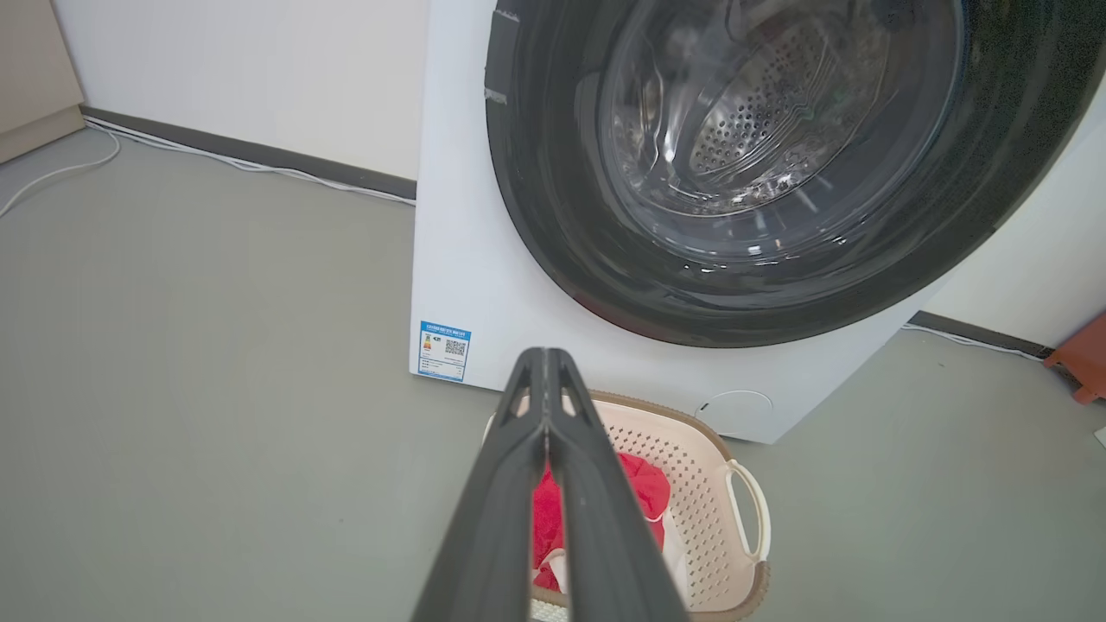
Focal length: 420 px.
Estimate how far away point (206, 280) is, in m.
0.69
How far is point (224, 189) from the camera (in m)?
0.87
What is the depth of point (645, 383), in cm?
61.8
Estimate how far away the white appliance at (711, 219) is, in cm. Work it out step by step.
True size ≈ 59.7 cm
Edges: (416, 216), (1000, 223)
Size in pixels = √((1000 - 416)² + (223 - 216)²) = 584 px
Depth = focal length · true size / size in pixels = 420 · 59.7 / 584 = 42.9 cm
